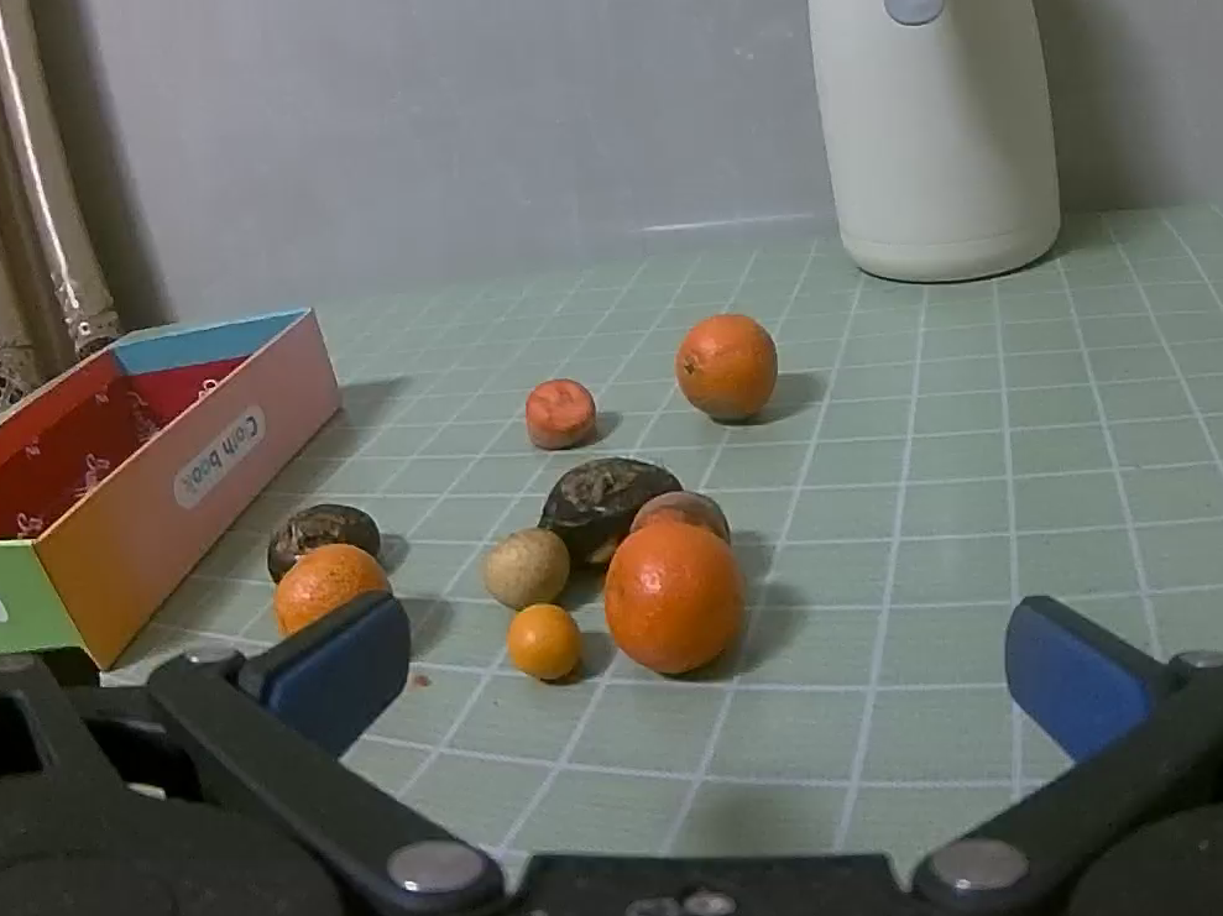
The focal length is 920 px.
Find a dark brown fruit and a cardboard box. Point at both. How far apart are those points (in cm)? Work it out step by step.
Dark brown fruit: pixel (592, 507), depth ≈ 28.8 cm
Cardboard box: pixel (63, 524), depth ≈ 27.1 cm
Gap across the image ≈ 19.8 cm
Depth gap = 28.8 - 27.1 = 1.7 cm
Straight-line distance = √(gap across the image² + depth gap²) = √(19.8² + 1.7²) = 19.9 cm
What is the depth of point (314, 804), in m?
0.063
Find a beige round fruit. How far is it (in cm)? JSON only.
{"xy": [523, 569], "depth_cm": 27.3}
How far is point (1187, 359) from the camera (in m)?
0.350
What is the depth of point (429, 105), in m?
0.674
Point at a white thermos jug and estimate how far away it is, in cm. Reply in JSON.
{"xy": [921, 21], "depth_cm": 38.2}
